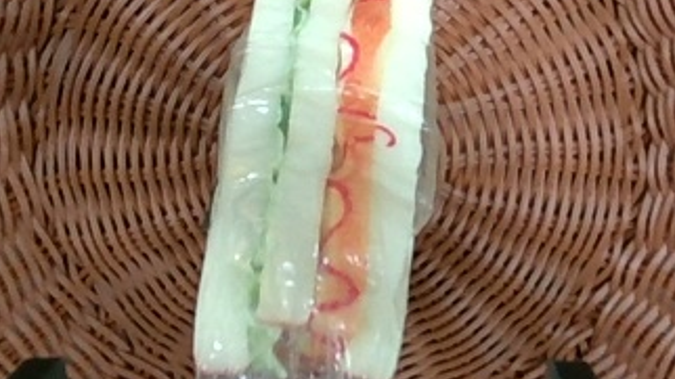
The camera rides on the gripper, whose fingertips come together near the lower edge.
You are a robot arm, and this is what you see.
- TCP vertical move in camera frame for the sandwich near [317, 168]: up
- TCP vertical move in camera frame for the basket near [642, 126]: up
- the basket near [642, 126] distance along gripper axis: 0.131 m
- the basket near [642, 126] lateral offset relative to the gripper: right 0.108 m
